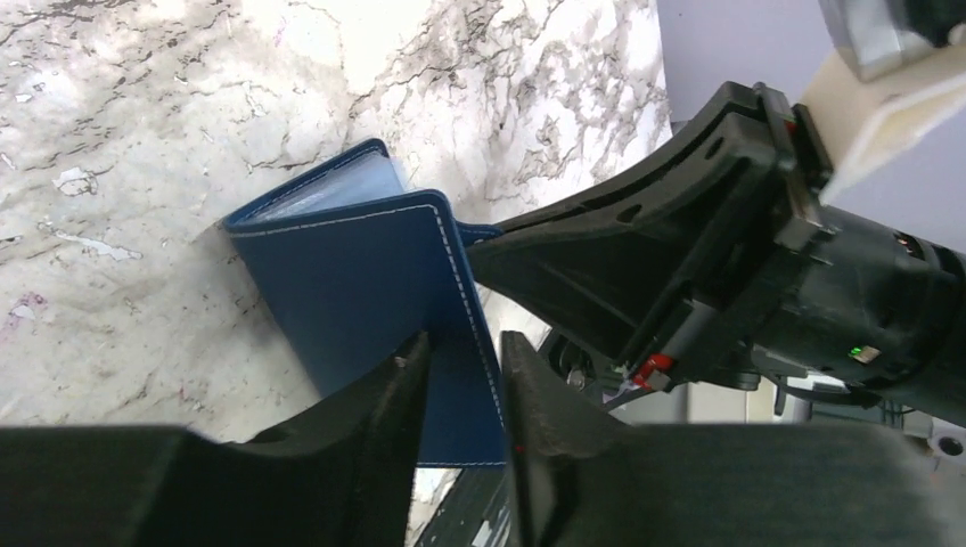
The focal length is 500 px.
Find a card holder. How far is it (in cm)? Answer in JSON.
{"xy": [350, 245], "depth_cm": 14.3}
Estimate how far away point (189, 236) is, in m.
0.152
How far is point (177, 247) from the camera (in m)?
0.149
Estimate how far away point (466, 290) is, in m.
0.145
